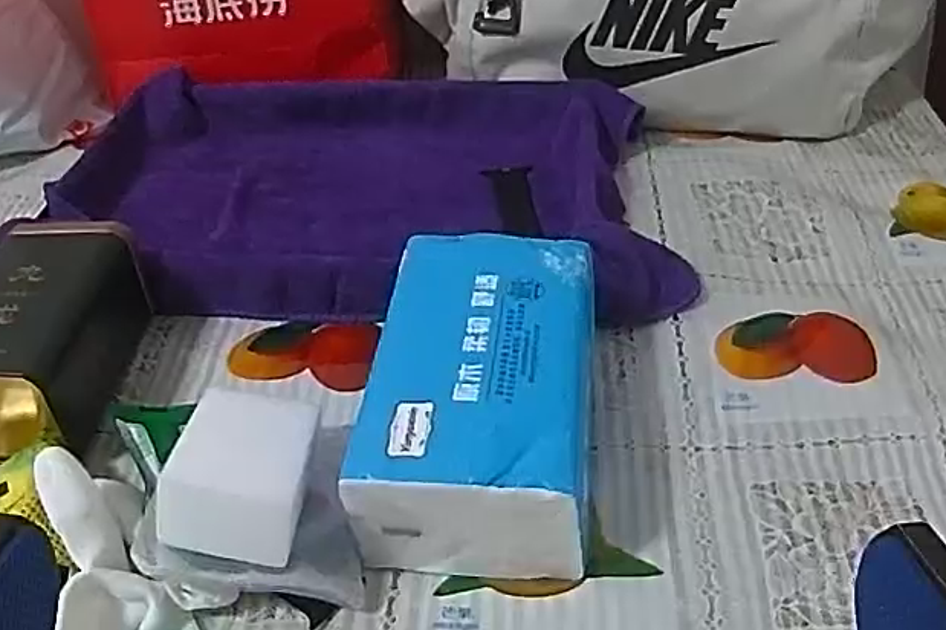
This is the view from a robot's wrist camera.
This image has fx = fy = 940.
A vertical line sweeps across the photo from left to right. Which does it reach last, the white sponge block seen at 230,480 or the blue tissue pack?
The blue tissue pack
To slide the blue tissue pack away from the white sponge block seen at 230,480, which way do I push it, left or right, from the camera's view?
Right
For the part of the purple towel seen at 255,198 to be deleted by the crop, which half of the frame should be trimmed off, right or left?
Left
